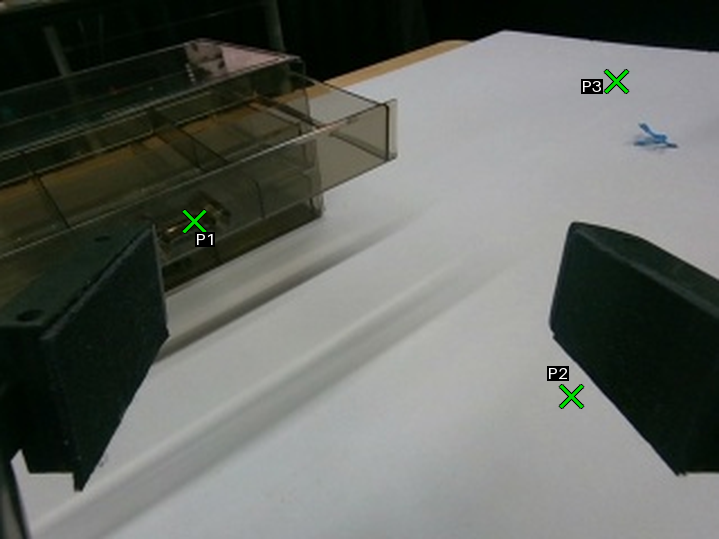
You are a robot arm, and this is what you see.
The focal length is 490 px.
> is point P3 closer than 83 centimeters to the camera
yes
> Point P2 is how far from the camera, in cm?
21.1 centimeters
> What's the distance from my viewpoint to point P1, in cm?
18.7 centimeters
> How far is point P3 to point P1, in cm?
47.8 centimeters
